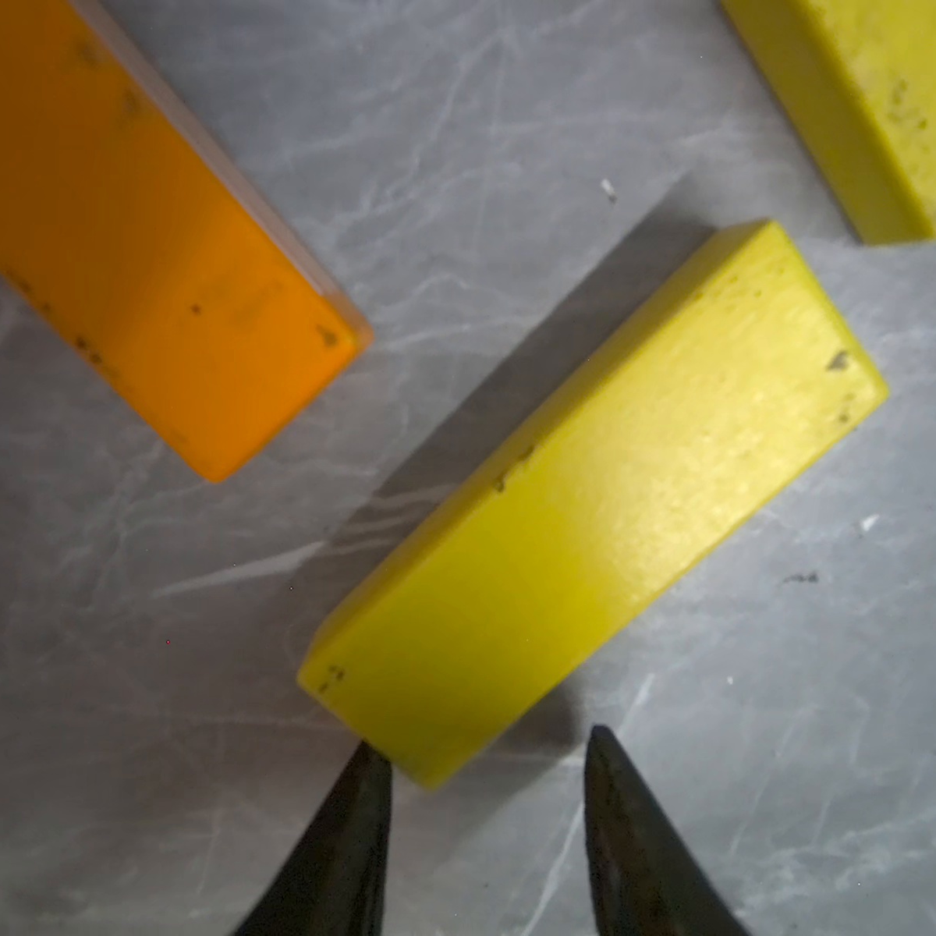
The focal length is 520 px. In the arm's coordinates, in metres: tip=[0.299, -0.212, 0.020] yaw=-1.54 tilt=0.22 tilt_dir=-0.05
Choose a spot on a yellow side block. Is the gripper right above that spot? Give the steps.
Yellow side block: at (932, 95)
Where the gripper would land: (492, 734)
Gap right in the image: about 0.052 m
Gap up in the image: about 0.096 m
Image right, in the arm's axes = (cos(yaw), sin(yaw)) = (cos(-1.54), sin(-1.54)) = (0.031, -1.000)
Image up, in the arm's axes = (-sin(yaw), cos(yaw)) = (1.000, 0.031)
Move = gap right * image right + gap up * image up = 0.052 * (0.031, -1.000) + 0.096 * (1.000, 0.031) = (0.098, -0.049) m
Goal = tip + move = (0.299, -0.212) + (0.098, -0.049) = (0.397, -0.261) m
Length of the move = sqrt(0.098^2 + (-0.049)^2) = 0.110 m
Lined up (within 0.02 m)? 0.110 >= 0.02, so no
